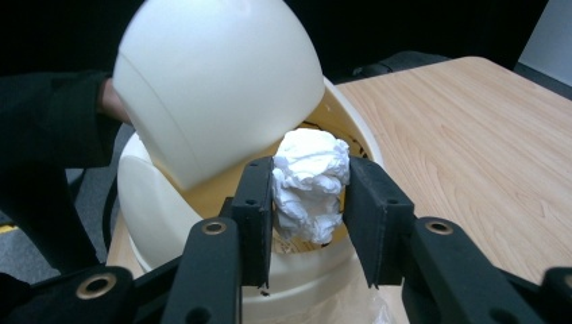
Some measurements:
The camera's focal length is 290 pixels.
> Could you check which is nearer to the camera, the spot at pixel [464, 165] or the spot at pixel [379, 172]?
Comparing the spot at pixel [464, 165] with the spot at pixel [379, 172], the nearer to the camera is the spot at pixel [379, 172].
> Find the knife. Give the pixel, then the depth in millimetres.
This image doesn't seem to have a knife in it.
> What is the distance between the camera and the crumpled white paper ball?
In this image, the depth of the crumpled white paper ball is roughly 91mm.
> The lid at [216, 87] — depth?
From where the picture was taken, the lid at [216, 87] is about 105mm away.
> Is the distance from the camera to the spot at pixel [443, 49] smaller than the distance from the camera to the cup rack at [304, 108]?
I don't see any cup rack in this image.
